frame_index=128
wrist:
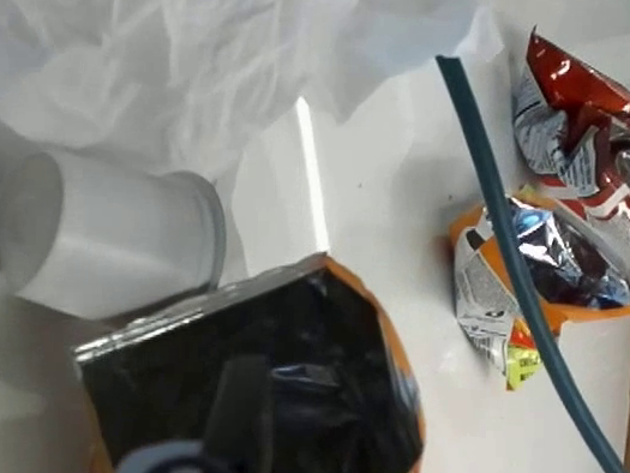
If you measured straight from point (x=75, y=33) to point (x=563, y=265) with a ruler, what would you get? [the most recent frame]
Roughly 28.3cm.
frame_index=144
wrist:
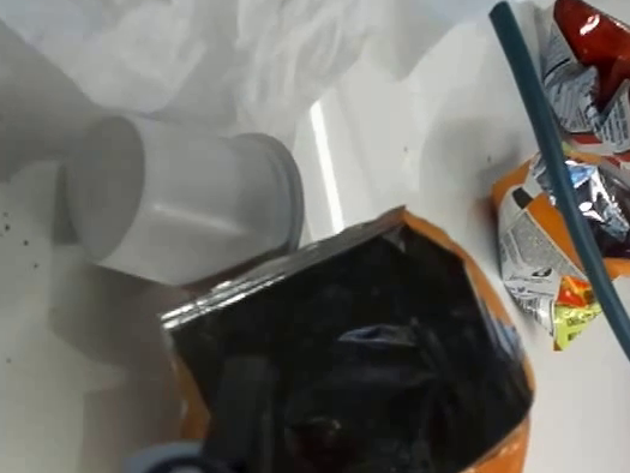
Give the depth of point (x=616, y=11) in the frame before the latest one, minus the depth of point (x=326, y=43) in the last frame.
65.8cm.
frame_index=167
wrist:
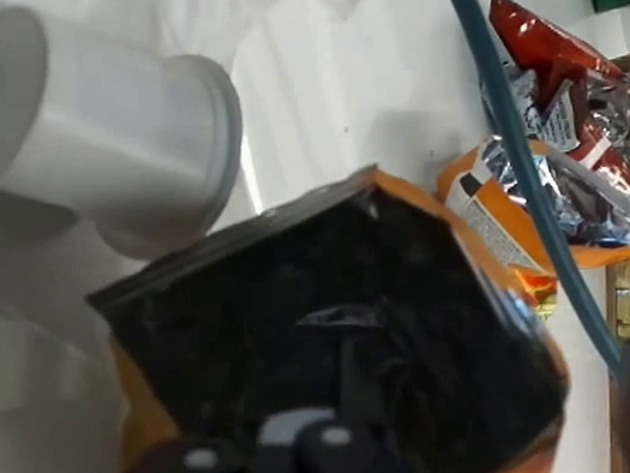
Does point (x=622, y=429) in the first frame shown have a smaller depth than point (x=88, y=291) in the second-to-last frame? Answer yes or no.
No.
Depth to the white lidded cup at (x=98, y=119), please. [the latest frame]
Roughly 17.4cm.
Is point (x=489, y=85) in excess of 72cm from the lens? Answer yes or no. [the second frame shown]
No.
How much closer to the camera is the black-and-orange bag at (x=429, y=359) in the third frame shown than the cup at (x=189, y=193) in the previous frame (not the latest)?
4.7cm.
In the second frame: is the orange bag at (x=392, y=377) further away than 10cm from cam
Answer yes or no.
Yes.
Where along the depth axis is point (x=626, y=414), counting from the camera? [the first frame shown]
Roughly 75.9cm.
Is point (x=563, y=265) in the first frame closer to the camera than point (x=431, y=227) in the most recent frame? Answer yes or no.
No.
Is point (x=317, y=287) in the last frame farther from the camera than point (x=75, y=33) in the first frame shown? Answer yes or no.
No.
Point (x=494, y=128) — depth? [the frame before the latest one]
Roughly 49.2cm.
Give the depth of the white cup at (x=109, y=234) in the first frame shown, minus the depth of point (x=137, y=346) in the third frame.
5.4cm.
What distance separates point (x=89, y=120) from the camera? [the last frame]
Roughly 17.2cm.
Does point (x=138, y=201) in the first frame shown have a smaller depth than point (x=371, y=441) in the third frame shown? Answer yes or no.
No.
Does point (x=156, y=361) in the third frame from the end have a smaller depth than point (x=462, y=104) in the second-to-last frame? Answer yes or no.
Yes.
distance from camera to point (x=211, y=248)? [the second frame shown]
Roughly 21.7cm.
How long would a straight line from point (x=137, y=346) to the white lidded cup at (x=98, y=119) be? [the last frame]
Roughly 4.5cm.
